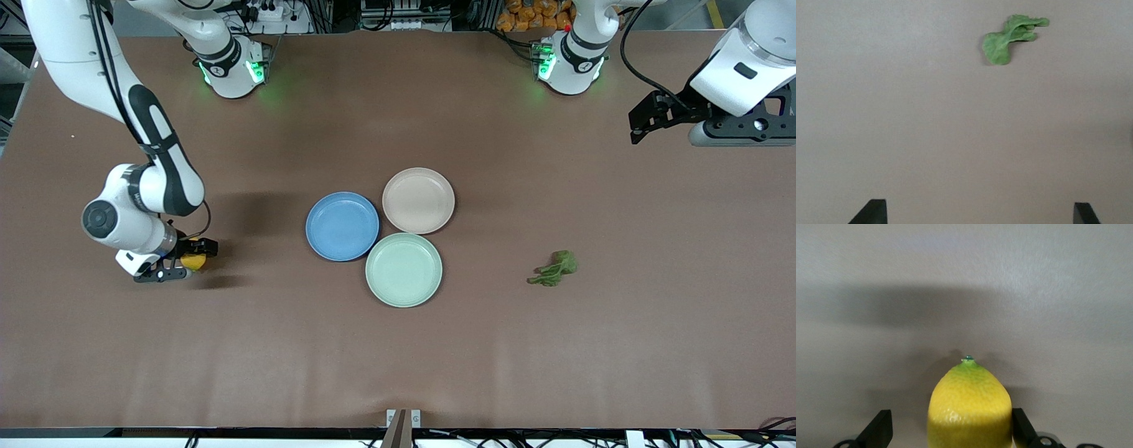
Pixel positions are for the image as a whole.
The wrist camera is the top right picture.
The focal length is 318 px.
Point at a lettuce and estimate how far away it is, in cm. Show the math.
Pixel: (1013, 38)
Endpoints: (986, 58), (1032, 18)
Apparent size = √((1032 - 986)² + (58 - 18)²) = 61 px
Physical size ≈ 11.4 cm
Depth = focal length × physical size / apparent size = 318 × 11.4 / 61 = 59.4 cm
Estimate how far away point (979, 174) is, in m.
0.658
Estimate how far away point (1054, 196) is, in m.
0.661
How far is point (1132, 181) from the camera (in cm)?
65.2
